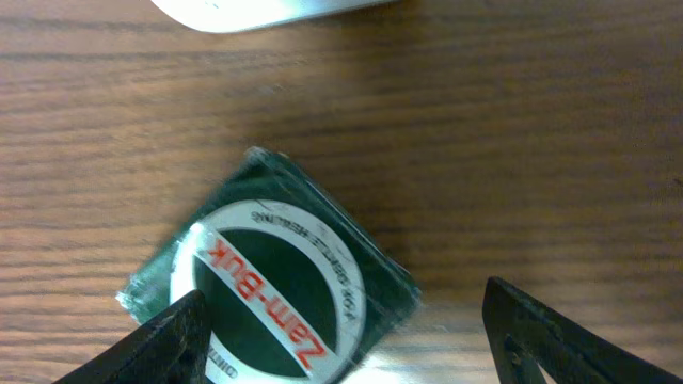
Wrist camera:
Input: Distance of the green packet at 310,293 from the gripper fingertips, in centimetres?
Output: 1.0 cm.
